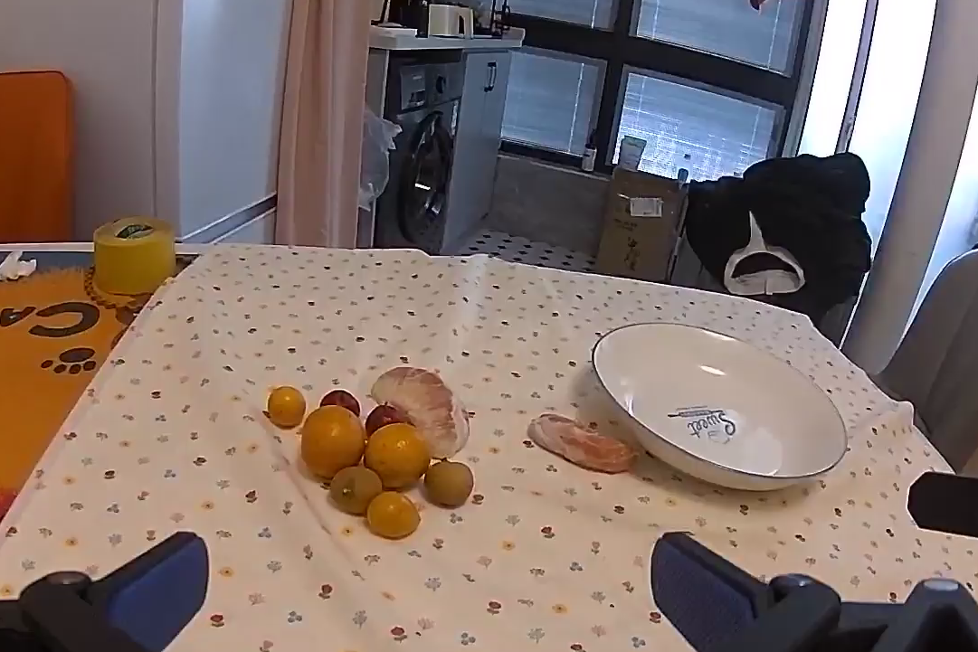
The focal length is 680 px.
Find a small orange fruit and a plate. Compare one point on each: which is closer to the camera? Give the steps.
Small orange fruit: at (331, 441), depth: about 37.7 cm
Plate: at (718, 408), depth: about 50.8 cm
Comparison: 37.7 < 50.8
Answer: small orange fruit
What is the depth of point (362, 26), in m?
1.296
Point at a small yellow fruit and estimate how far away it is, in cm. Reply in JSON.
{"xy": [392, 514], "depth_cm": 35.3}
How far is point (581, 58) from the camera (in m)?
2.682
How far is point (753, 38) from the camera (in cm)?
237.6
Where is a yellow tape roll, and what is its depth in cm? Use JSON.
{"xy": [130, 249], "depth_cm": 55.5}
